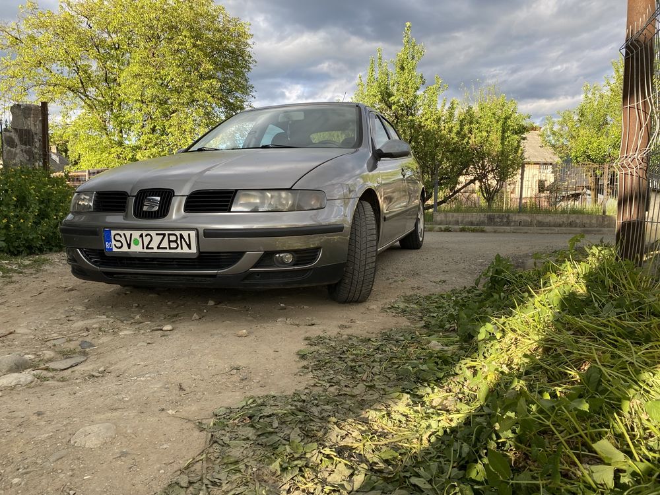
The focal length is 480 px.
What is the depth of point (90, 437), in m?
1.642
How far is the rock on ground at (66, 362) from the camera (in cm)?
237.9
